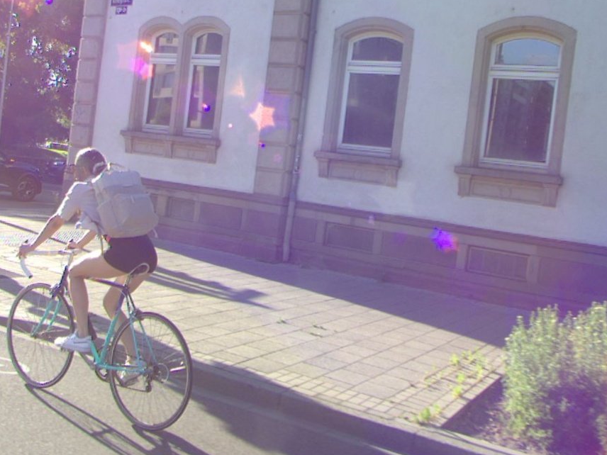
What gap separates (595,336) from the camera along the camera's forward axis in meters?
5.36

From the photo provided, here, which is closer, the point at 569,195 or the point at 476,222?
the point at 569,195

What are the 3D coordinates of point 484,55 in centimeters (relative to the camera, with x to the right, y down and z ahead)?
(263, -240, 999)

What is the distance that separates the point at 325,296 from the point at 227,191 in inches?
154

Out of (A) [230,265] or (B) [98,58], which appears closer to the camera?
(A) [230,265]

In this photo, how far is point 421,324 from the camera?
7773 millimetres

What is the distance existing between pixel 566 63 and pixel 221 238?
245 inches

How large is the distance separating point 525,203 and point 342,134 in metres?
3.24

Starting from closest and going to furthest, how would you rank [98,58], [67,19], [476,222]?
[476,222], [98,58], [67,19]

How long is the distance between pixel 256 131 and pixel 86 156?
4.04 meters

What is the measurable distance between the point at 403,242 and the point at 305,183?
1.99 metres

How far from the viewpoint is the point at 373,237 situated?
36.5ft

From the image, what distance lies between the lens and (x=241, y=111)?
39.6ft

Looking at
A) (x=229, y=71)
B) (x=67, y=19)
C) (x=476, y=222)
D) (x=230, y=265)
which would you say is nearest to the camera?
(x=476, y=222)

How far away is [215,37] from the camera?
12.6 meters

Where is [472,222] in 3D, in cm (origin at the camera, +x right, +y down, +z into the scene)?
(246, -7, 1015)

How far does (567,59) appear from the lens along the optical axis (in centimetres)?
937

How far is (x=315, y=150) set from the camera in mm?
11529

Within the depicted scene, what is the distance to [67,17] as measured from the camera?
100 ft

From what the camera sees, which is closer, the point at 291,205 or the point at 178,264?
the point at 178,264

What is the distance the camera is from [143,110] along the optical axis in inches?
531

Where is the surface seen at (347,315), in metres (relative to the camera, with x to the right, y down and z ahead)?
(0.50, 0.94, 7.85)

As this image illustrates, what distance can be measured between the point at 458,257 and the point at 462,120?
195 centimetres
